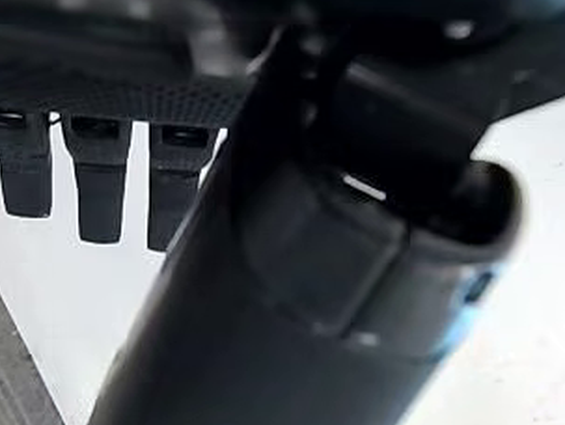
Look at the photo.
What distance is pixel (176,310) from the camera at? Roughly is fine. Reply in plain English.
Roughly 60 millimeters from the viewpoint.
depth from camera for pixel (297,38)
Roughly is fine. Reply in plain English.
The depth is 59 millimeters.
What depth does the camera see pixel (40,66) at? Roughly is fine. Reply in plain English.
Close to 63 millimeters.
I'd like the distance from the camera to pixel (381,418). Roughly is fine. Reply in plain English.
About 62 millimeters.
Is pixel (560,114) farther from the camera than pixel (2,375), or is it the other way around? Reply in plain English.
Pixel (2,375) is the farther one.
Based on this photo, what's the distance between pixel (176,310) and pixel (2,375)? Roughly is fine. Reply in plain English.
approx 781 millimeters
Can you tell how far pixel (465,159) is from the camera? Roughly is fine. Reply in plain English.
That's 61 millimeters.
